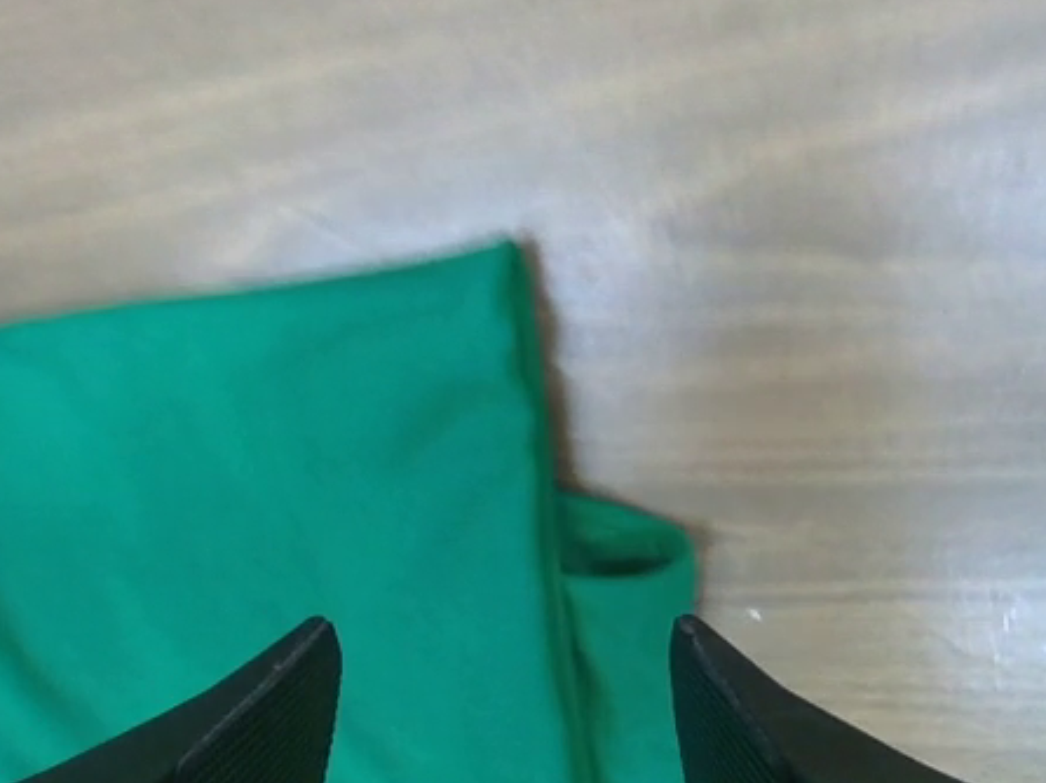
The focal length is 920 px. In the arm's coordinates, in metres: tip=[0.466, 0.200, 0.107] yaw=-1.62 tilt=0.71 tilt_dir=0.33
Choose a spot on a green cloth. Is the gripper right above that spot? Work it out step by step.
Green cloth: pixel (69, 516)
Spot straight below the gripper: (612, 526)
Error right in the image ≈ -0.159 m
Error up in the image ≈ -0.006 m
Image right, in the arm's axes = (cos(yaw), sin(yaw)) = (cos(-1.62), sin(-1.62)) = (-0.049, -0.999)
Image up, in the arm's axes = (-sin(yaw), cos(yaw)) = (0.999, -0.049)
Move = error right × image right + error up × image up = -0.159 × (-0.049, -0.999) + (-0.006) × (0.999, -0.049) = (0.002, 0.159) m
Goal = tip + move = (0.466, 0.200) + (0.002, 0.159) = (0.468, 0.359) m
Distance to move = √(0.002² + 0.159²) = 0.159 m
Lined up (within 0.02 m)? 0.159 ≥ 0.02, so no
